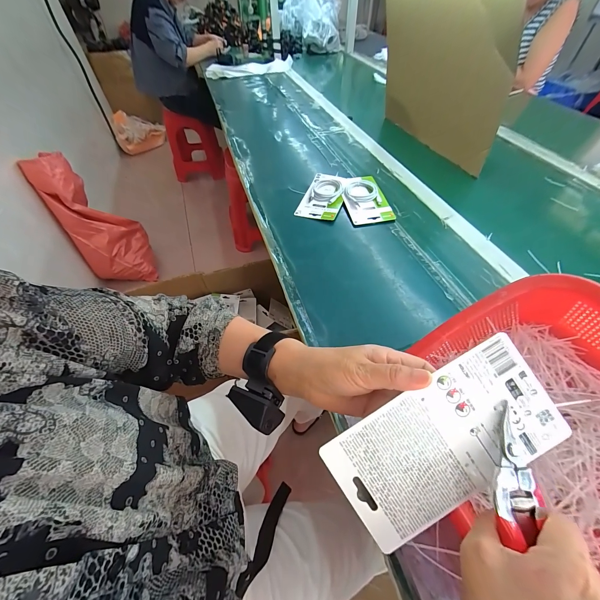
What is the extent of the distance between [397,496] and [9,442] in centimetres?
26.6

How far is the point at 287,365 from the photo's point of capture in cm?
26.9

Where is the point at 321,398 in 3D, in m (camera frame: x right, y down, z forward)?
(0.021, 0.096, 0.260)

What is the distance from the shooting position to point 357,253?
0.550m

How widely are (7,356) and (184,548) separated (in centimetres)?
22.4

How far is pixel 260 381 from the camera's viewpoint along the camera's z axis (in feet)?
0.943

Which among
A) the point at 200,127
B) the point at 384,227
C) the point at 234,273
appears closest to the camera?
the point at 384,227

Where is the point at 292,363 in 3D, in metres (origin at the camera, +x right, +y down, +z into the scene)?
(-0.008, 0.064, 0.267)

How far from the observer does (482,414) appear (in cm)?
21.8

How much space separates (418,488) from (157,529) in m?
0.217

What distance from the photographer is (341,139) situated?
2.989 ft

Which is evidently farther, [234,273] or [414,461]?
[234,273]

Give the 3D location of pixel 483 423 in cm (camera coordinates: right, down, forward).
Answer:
(14.9, 10.1, 21.8)

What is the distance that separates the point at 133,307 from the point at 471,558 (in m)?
0.356

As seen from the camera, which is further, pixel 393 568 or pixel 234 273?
pixel 234 273

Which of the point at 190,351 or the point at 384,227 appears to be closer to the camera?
the point at 190,351

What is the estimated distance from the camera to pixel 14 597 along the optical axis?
12.6cm

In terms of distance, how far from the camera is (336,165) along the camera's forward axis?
0.790 metres

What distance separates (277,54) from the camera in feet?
4.930

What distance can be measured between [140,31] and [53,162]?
995 millimetres

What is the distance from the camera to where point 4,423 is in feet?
0.500

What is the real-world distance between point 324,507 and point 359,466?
0.448m

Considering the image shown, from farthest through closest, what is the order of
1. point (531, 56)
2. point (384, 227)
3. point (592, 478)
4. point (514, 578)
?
1. point (531, 56)
2. point (384, 227)
3. point (592, 478)
4. point (514, 578)
